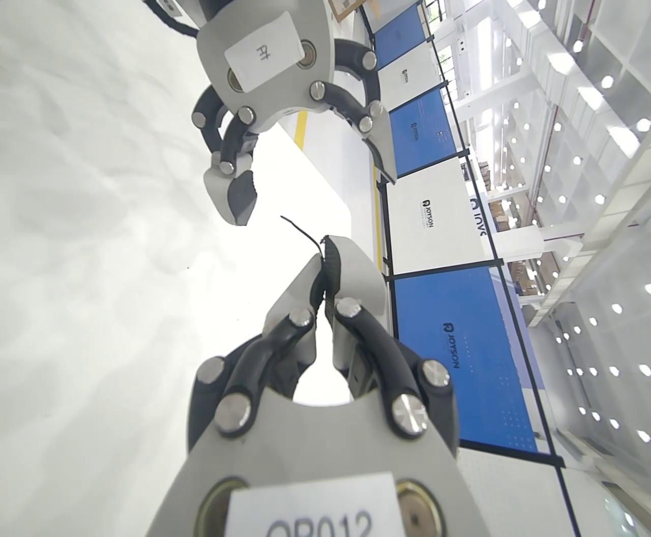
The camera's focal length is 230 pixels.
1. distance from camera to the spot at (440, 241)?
201 centimeters
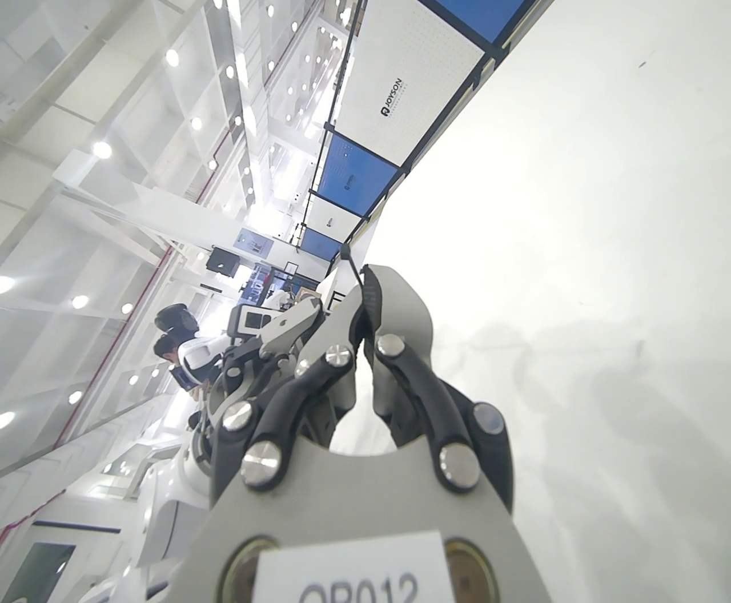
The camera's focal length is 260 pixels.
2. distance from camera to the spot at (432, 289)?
30 centimeters
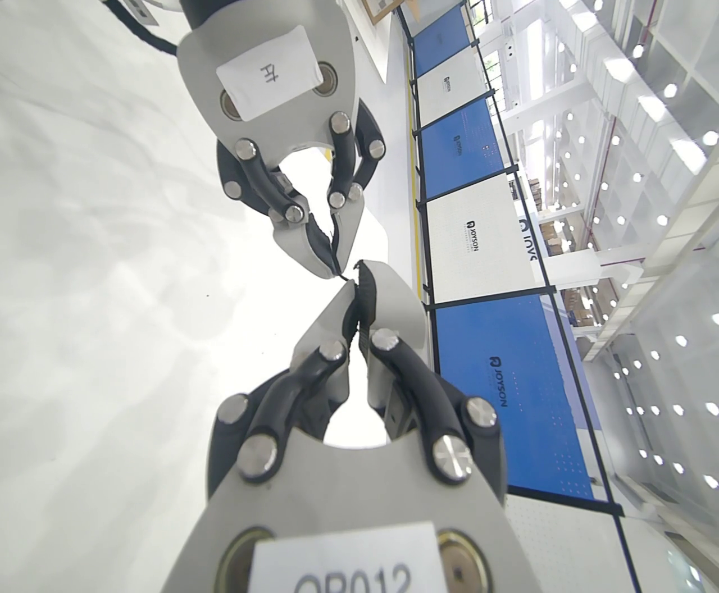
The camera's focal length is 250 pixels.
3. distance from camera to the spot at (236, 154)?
11 centimeters
